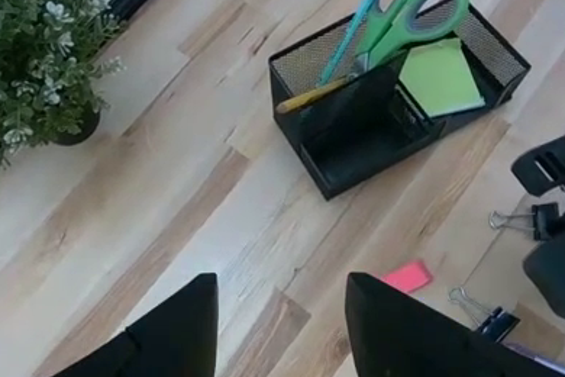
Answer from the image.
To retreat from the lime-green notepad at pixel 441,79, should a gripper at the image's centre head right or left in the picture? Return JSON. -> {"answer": "left"}
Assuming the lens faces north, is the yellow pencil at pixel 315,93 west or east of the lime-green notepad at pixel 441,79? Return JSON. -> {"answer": "west"}
